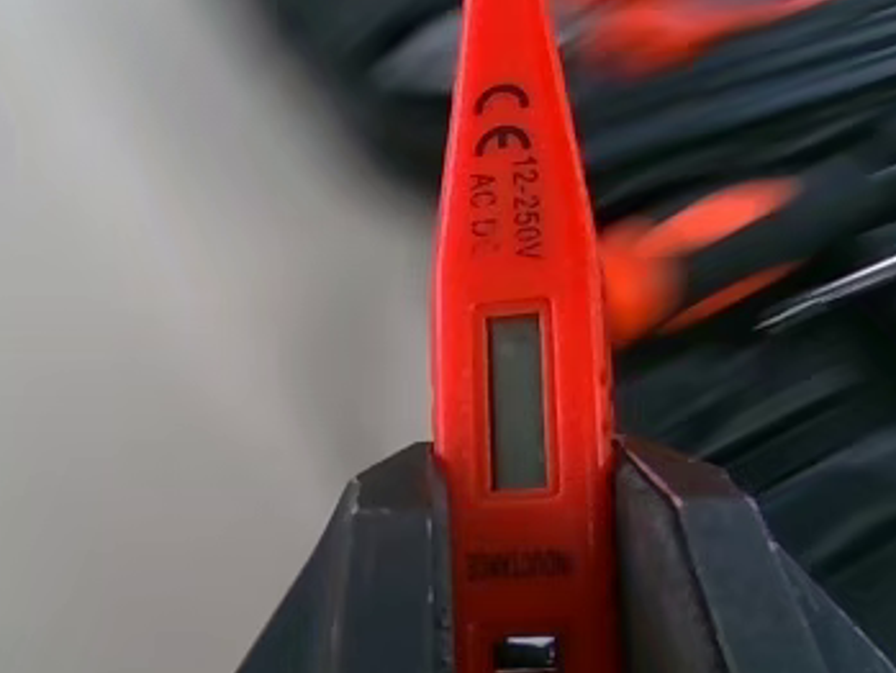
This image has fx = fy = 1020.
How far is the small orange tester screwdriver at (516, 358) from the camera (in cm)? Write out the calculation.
Physical size ≈ 1.6 cm
Opposite edges: (433, 363), (607, 354)
Size in the image = √((607 - 433)² + (363 - 354)²) = 174 px
Depth = focal length × physical size / size in the image = 1020 × 1.6 / 174 = 9.4 cm
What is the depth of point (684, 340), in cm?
19.7
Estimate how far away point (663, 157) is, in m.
0.212
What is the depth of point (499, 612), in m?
0.088
